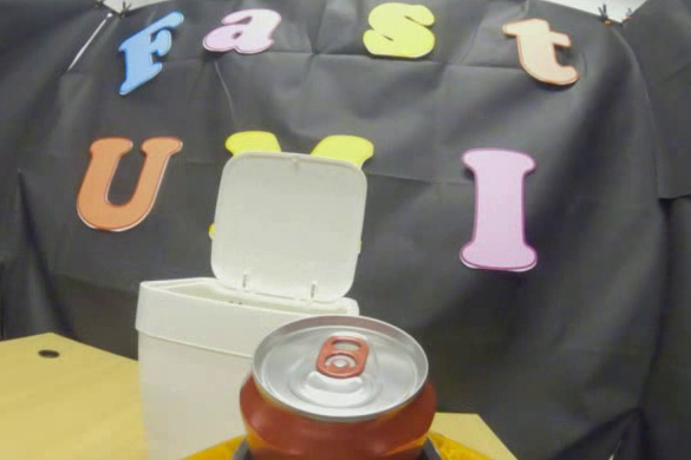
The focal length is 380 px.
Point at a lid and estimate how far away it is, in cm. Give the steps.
Position in the image: (287, 215)
Endpoints: (215, 213), (360, 235)
Span in pixels = sqrt((360 - 215)^2 + (235 - 213)^2) = 147 px
Actual span ≈ 19.6 cm
Depth = focal length * actual span / span in pixels = 380 * 19.6 / 147 = 50.7 cm
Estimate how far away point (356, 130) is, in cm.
82.7
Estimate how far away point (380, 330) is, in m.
0.13
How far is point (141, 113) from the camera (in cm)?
88.6
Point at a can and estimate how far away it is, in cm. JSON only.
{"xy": [334, 398], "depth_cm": 10.0}
